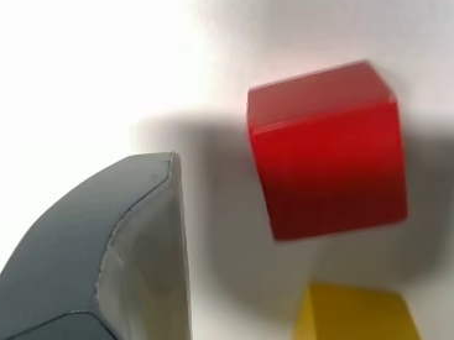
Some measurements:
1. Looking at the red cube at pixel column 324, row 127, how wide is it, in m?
Somewhere near 0.040 m.
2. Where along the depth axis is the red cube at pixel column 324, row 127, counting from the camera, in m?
Close to 0.135 m.
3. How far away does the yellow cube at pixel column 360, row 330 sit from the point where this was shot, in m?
That's 0.184 m.
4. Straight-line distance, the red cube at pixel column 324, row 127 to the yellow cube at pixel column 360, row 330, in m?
0.090 m or so.
